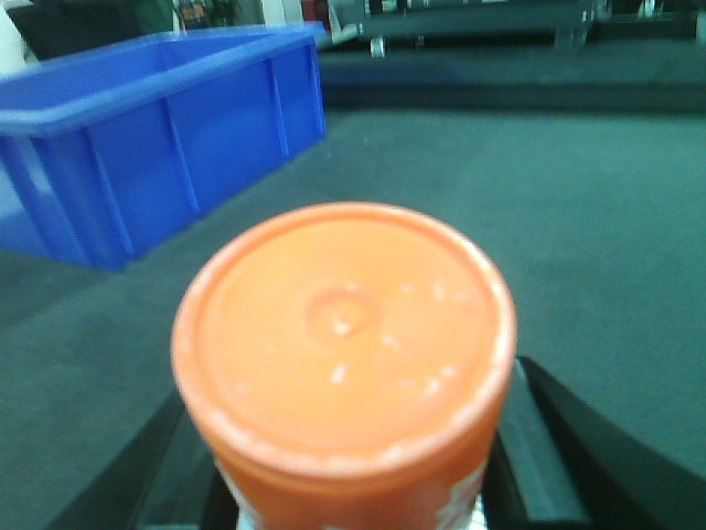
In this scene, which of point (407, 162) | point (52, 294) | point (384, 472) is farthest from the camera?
point (407, 162)

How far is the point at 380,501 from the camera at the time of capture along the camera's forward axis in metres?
0.066

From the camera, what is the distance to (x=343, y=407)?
6.9 cm

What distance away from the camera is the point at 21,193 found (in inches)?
21.50

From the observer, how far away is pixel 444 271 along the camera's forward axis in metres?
0.084

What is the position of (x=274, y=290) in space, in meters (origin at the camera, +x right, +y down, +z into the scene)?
(-0.012, 0.007, 0.084)

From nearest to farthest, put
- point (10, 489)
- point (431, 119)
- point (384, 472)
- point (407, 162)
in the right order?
point (384, 472)
point (10, 489)
point (407, 162)
point (431, 119)

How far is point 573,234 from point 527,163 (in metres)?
0.185

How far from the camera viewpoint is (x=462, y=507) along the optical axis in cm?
7.9

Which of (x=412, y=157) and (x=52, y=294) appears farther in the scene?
(x=412, y=157)

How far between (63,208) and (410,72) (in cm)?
60.0

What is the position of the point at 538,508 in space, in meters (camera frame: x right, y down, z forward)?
(0.025, 0.034, 0.072)

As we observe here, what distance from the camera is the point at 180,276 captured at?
1.746 feet

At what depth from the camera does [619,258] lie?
0.473 m

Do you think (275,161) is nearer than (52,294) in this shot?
No

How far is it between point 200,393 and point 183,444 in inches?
0.70

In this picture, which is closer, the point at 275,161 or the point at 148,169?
the point at 148,169

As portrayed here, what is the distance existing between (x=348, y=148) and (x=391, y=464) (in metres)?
0.766

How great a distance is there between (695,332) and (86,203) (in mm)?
520

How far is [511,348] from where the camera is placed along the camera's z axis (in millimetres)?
76

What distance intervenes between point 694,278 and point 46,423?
0.499m

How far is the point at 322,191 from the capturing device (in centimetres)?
67.7

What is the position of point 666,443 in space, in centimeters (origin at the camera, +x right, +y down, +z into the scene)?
(17.9, 11.1, 30.8)
